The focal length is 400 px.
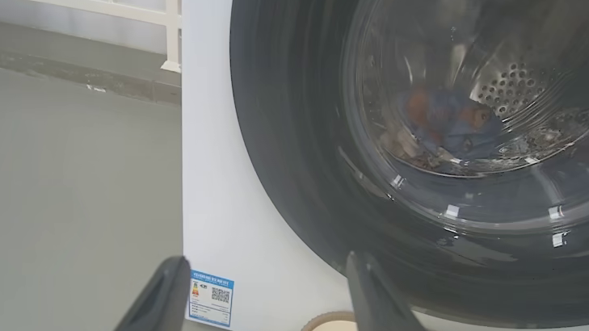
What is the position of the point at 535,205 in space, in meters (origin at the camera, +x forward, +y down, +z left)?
(0.395, 0.040, -0.239)

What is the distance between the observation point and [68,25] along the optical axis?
1160 mm

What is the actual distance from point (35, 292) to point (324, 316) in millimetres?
457

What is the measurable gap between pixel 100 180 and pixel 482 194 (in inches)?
30.09

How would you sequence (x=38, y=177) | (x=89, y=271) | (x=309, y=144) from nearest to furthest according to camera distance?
(x=309, y=144)
(x=89, y=271)
(x=38, y=177)

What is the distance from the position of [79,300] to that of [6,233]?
0.226m

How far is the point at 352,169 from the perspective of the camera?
383 mm

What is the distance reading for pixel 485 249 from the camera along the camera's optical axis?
1.251ft

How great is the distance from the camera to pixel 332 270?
0.463 m

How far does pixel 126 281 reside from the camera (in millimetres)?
629

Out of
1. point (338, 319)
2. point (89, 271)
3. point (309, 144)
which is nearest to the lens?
point (309, 144)

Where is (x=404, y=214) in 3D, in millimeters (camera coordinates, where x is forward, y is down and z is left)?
(386, 49, -107)

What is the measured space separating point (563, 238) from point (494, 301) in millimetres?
87

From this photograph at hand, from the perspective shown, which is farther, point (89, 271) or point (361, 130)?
point (89, 271)

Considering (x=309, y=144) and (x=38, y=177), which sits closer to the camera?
(x=309, y=144)

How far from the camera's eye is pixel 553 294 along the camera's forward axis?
367 mm

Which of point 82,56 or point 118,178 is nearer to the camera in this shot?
point 118,178

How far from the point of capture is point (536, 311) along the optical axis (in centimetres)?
37.5

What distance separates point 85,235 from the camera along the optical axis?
2.316 feet

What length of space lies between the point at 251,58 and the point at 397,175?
0.624ft

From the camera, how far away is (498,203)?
0.407 metres

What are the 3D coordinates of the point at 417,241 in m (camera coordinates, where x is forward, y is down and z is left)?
(0.386, 0.076, -0.120)

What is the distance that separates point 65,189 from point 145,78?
399 millimetres
